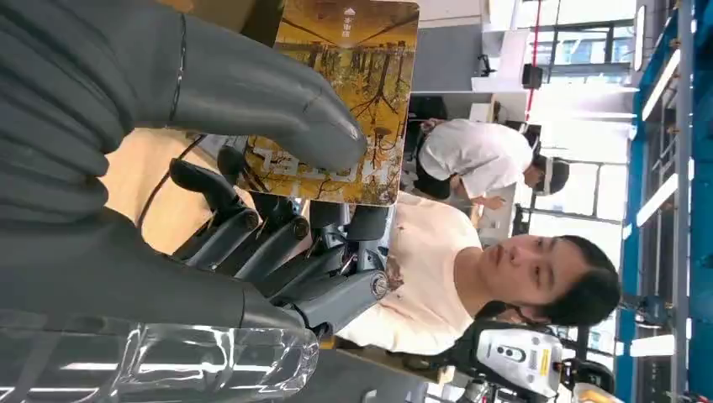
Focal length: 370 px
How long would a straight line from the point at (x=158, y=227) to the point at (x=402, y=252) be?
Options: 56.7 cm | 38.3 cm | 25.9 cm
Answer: 56.7 cm
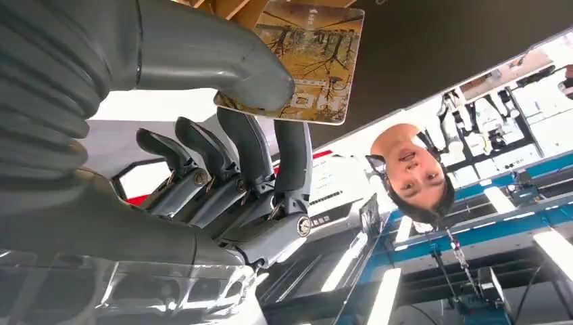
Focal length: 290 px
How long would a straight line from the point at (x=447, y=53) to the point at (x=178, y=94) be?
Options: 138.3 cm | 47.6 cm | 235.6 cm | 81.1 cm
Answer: 47.6 cm
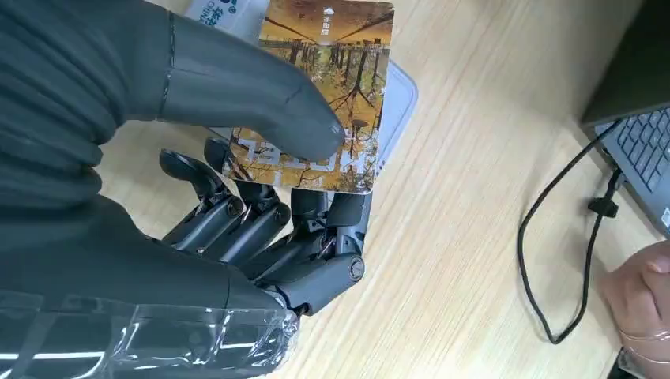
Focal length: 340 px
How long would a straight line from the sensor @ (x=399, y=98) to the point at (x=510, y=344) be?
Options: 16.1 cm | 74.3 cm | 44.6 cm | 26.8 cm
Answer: 26.8 cm
